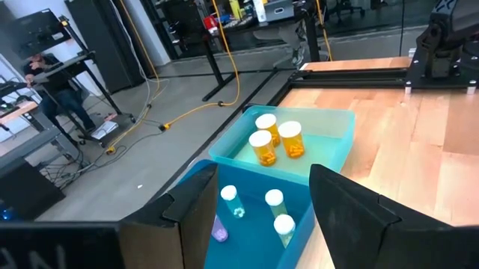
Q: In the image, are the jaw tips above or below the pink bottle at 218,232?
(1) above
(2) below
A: (1)
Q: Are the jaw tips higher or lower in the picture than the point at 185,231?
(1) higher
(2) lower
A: (1)
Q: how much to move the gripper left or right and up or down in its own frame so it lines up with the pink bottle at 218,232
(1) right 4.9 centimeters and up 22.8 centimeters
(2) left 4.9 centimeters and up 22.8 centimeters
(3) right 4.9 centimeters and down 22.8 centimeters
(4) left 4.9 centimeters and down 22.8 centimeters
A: (4)
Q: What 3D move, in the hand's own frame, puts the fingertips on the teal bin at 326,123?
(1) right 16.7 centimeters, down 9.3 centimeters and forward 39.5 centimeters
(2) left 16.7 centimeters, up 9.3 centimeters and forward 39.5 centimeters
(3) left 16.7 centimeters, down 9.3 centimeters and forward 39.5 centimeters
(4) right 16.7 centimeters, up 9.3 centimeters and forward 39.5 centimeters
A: (1)
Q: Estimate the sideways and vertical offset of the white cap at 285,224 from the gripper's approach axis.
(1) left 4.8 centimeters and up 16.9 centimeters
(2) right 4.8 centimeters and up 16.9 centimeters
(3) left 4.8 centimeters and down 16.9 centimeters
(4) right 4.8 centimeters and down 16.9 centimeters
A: (4)
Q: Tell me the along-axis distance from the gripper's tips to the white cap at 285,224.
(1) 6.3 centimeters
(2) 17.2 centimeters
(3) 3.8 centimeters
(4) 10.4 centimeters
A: (2)
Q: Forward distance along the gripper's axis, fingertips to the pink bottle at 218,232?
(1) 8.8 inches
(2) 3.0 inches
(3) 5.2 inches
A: (1)
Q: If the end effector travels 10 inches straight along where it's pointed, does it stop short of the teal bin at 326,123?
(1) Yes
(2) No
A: (1)
